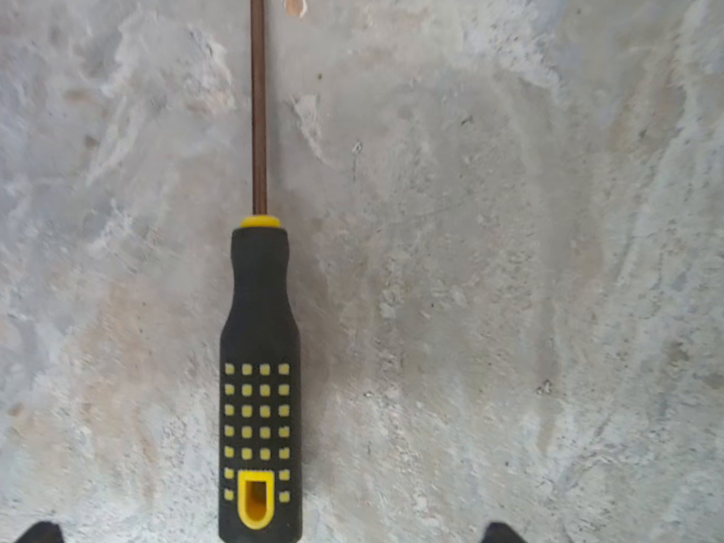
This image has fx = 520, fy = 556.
(1) What's the camera's distance to the screwdriver located at [260, 384]? Round it.
Solution: about 15 centimeters
(2) I'd like the distance from the camera to the point at [420, 85]. Round it.
Solution: about 18 centimeters
(3) What's the camera depth reading for the point at [410, 303]? Round it.
Solution: about 18 centimeters
